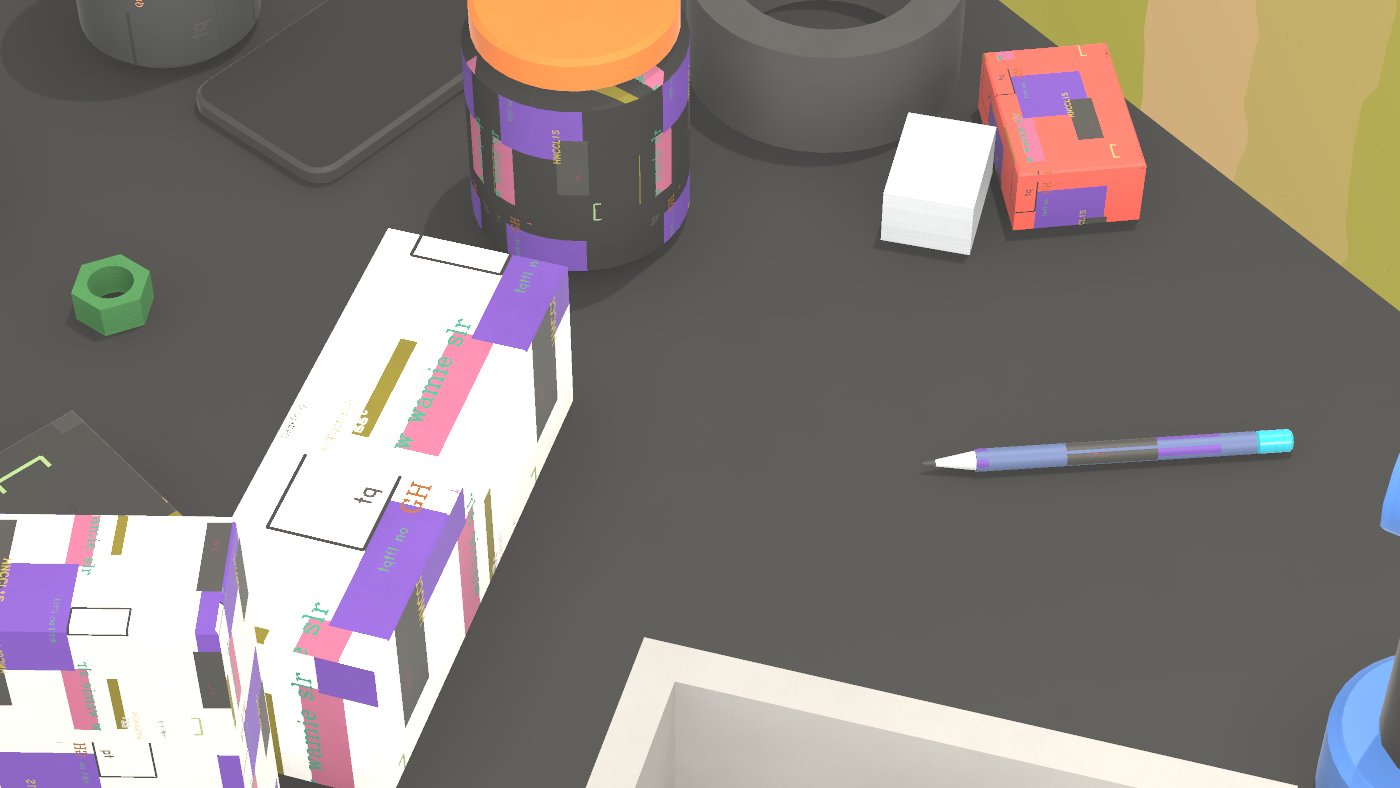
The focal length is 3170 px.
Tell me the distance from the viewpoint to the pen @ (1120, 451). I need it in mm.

1112 millimeters

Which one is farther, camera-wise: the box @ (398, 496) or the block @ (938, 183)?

the block

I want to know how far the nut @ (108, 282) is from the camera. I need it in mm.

1171 millimeters

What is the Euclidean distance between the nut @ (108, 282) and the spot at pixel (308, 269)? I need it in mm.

74 millimeters

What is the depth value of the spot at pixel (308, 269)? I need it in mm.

1184 millimeters

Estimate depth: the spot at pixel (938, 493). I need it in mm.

1107 millimeters

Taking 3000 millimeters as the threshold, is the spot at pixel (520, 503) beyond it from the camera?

no

